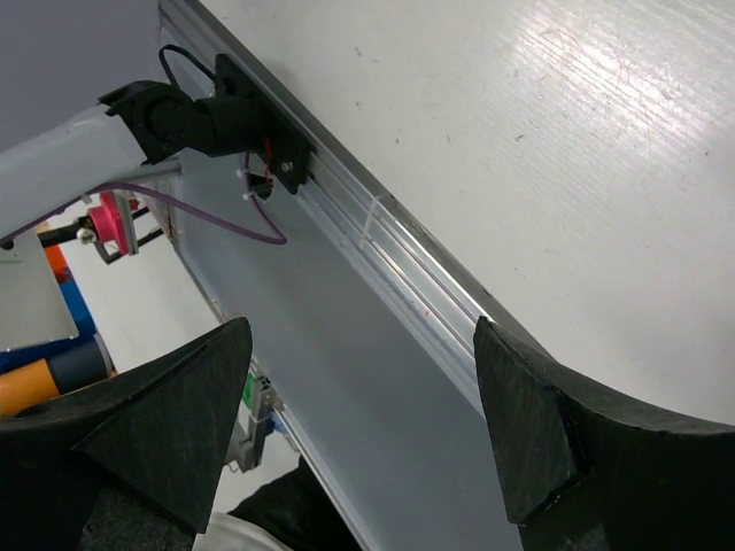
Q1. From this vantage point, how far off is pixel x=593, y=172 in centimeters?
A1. That's 25.0 cm.

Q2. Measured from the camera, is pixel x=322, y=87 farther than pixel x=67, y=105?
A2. No.

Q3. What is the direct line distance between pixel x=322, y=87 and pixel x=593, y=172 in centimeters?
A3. Straight line: 26.6 cm.

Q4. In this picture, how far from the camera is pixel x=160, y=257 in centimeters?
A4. Looks like 282.7 cm.

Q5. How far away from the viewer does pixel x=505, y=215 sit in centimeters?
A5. 30.5 cm.

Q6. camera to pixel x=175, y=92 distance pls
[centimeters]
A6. The camera is 43.1 cm from pixel x=175, y=92.

